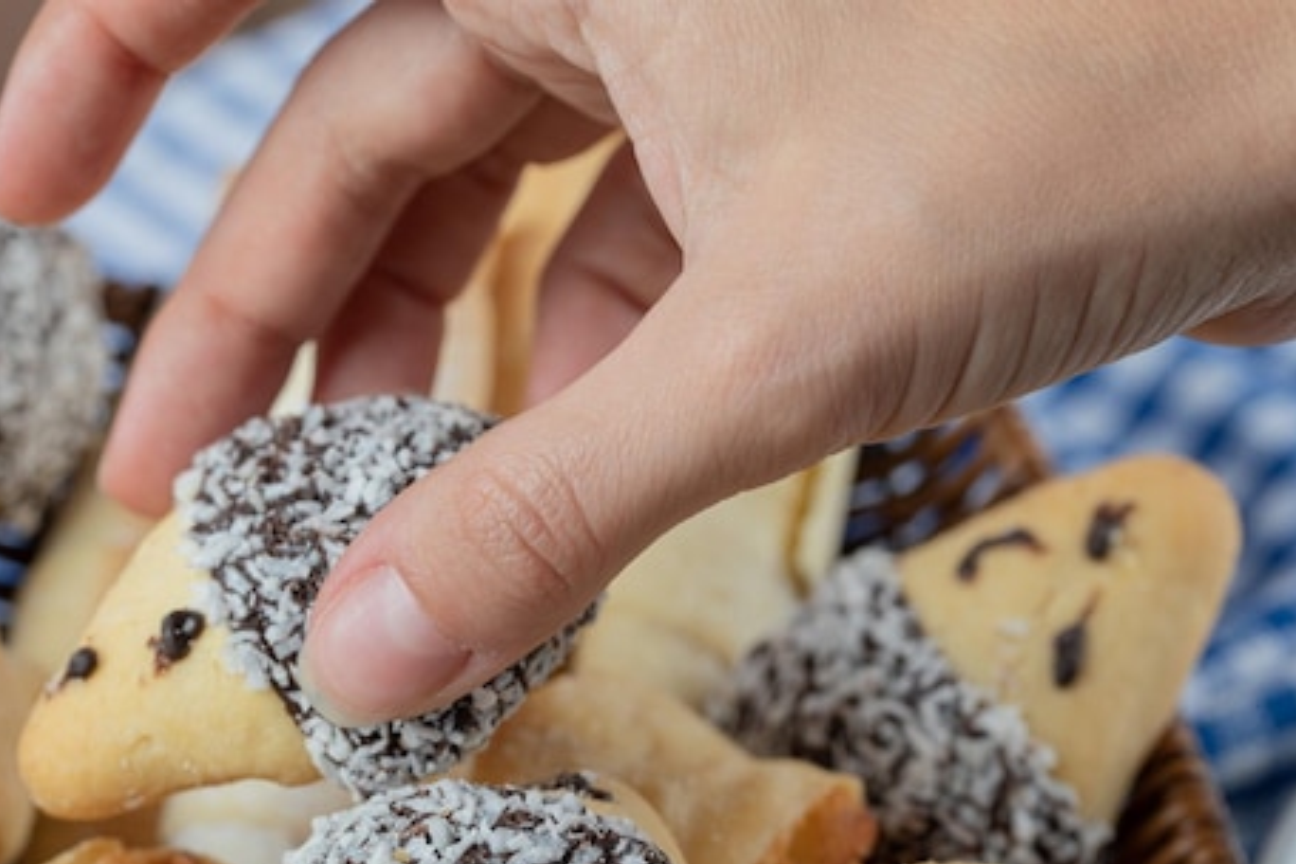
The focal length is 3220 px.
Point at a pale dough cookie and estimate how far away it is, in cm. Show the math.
Location: (248, 623)
Opposite edges: (49, 811), (476, 413)
Apparent size = √((476 − 49)² + (811 − 413)²) = 584 px
Physical size ≈ 6.2 cm
Distance = focal length × physical size / apparent size = 3220 × 6.2 / 584 = 34.2 cm
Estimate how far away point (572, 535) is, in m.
0.308
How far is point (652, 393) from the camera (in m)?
0.306
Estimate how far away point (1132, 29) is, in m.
0.309
